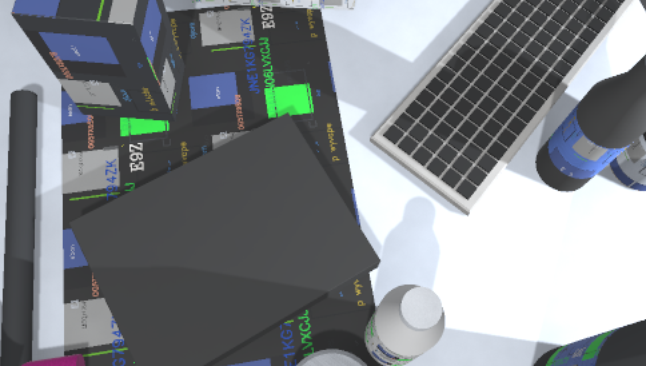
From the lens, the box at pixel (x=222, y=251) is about 616 millimeters away.
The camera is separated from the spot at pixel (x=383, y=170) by 682 millimeters.
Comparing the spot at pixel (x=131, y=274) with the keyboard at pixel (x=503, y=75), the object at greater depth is the keyboard at pixel (x=503, y=75).
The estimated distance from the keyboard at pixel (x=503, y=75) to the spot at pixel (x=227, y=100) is 305 millimeters.
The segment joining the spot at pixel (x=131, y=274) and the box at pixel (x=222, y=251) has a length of 83 millimeters.
